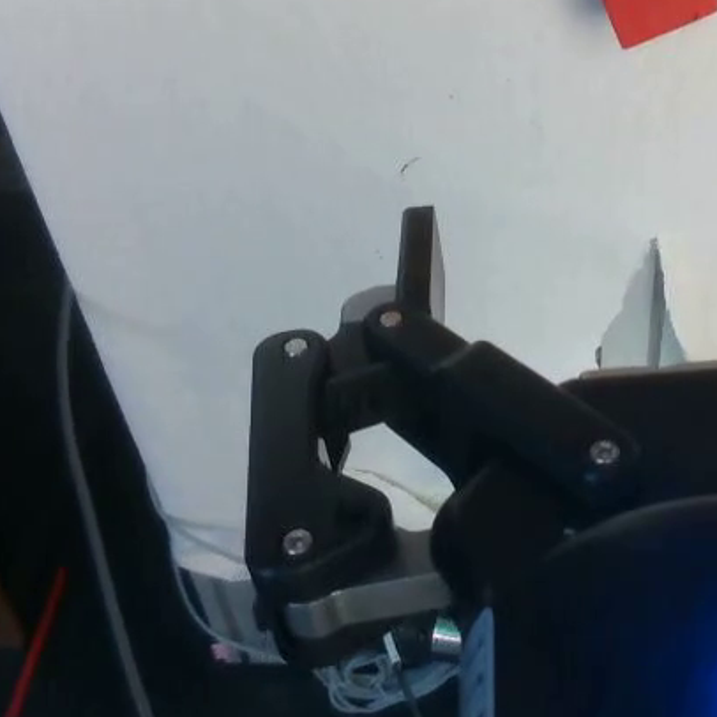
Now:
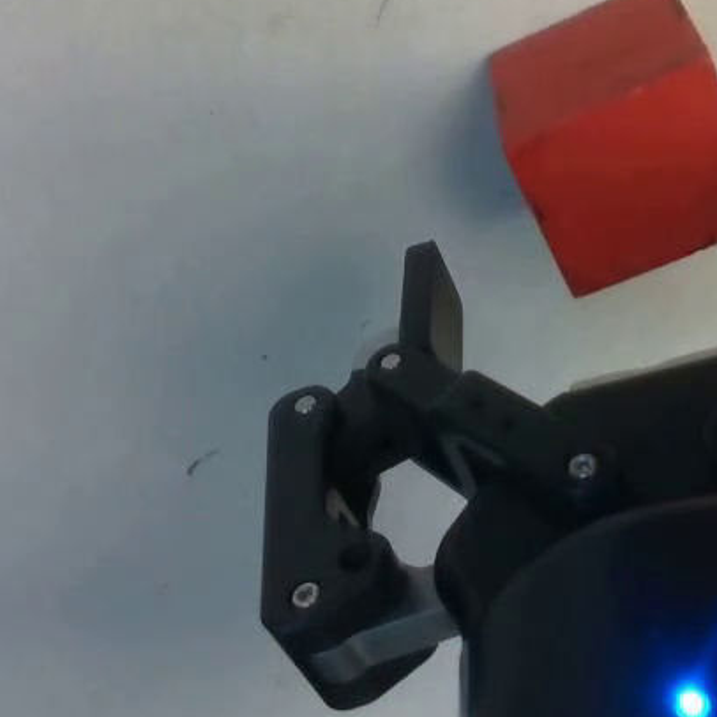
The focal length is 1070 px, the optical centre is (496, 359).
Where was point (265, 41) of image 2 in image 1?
out of view
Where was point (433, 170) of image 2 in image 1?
out of view
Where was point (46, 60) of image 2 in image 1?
out of view
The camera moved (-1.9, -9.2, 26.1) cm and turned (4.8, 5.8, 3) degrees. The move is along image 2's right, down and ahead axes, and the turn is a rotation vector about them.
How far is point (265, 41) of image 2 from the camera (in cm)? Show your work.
Same point in image 1: out of view, so can't triangulate
Estimated depth ~ 27.5 cm
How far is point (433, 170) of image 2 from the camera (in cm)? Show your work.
Same point in image 1: out of view, so can't triangulate
Estimated depth ~ 30.1 cm
